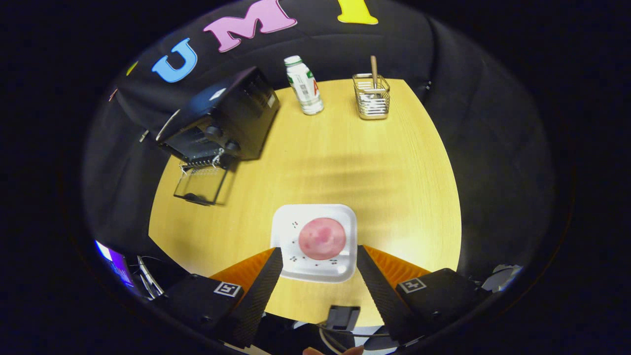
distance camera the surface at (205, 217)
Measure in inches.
Approximately 14.4 inches.
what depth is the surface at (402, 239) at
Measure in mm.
Approximately 233 millimetres.
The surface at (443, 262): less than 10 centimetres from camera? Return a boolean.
False
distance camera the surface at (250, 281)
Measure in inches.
Approximately 3.2 inches.
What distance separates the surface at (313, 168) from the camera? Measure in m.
Approximately 0.337 metres.
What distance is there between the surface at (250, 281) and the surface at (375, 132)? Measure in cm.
Approximately 37.3 centimetres.
